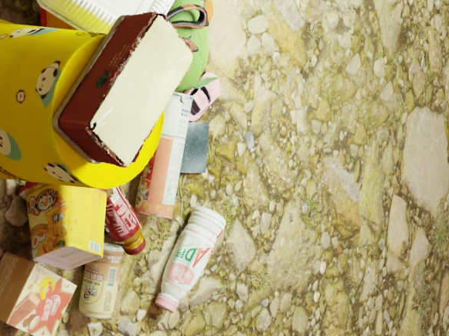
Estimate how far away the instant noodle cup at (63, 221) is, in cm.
103.4
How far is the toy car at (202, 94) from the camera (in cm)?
129.8
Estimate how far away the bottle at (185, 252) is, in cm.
130.7
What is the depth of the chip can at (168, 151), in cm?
122.3
